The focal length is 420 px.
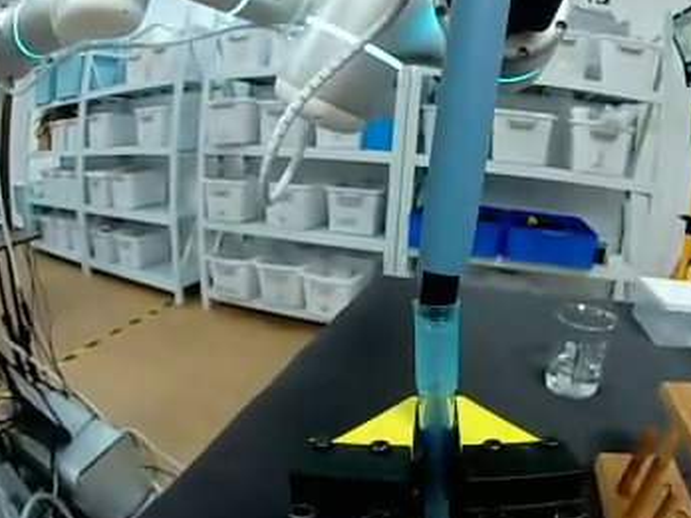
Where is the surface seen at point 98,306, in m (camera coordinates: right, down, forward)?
(-1.653, 0.310, 2.408)

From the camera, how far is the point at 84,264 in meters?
2.96

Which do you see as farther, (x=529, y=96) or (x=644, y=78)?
(x=529, y=96)

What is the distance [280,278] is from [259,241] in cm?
43.2

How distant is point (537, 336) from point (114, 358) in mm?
1997

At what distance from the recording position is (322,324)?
7.635ft

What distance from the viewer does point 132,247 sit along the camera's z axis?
2693 mm

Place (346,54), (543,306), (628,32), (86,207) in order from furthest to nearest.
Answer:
(86,207) → (628,32) → (543,306) → (346,54)

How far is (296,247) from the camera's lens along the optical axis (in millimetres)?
2436

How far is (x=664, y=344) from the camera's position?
1.450 feet

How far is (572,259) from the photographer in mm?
1613

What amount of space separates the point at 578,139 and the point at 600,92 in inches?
9.70

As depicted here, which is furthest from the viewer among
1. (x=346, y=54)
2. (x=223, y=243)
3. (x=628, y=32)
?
(x=223, y=243)

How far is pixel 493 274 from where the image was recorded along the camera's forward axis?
203.3 cm

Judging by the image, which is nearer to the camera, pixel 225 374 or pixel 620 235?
pixel 225 374

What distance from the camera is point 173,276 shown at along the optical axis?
2.60 metres

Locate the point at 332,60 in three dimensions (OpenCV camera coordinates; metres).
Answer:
(-0.017, -0.165, 0.326)

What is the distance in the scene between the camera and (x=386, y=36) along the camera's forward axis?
0.32 metres

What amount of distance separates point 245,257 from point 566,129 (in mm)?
1828

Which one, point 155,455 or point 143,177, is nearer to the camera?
point 155,455

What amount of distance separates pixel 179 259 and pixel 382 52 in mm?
2479

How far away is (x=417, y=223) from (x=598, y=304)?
1.27 meters

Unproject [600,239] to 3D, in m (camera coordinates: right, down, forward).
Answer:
(1.420, -0.110, 2.042)
